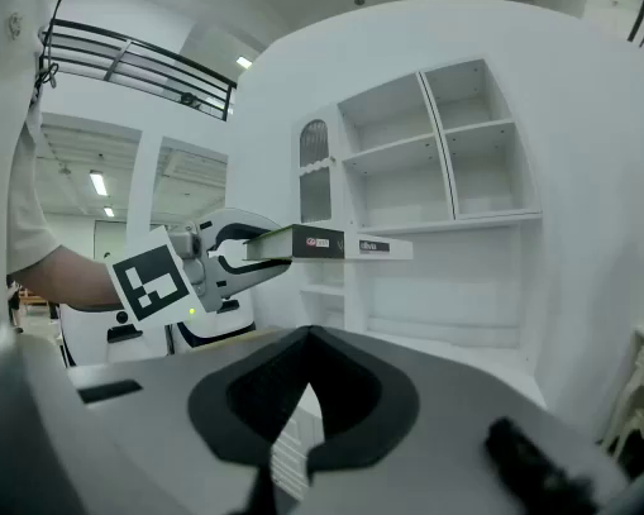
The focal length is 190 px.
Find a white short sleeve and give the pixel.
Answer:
[29, 163]

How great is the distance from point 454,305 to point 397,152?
0.698 m

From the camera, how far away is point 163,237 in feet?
0.468

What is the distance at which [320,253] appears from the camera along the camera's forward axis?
19.1 centimetres

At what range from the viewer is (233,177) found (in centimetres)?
183.1

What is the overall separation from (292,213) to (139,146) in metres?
1.764

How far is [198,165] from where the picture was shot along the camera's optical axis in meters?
2.223

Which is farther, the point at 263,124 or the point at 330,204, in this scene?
the point at 263,124

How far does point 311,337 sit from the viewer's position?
0.346 feet

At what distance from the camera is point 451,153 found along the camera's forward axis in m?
0.658

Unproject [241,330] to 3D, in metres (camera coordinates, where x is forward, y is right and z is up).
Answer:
(1.276, -0.567, -0.536)

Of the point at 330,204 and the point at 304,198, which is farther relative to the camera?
the point at 304,198

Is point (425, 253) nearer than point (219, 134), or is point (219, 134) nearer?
point (425, 253)

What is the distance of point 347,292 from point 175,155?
105.58 inches

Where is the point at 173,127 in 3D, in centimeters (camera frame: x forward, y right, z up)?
(138.7, -155.3, 133.5)

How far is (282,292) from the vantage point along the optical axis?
1399mm

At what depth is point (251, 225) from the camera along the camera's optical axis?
0.223 m

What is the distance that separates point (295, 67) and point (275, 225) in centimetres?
197.1
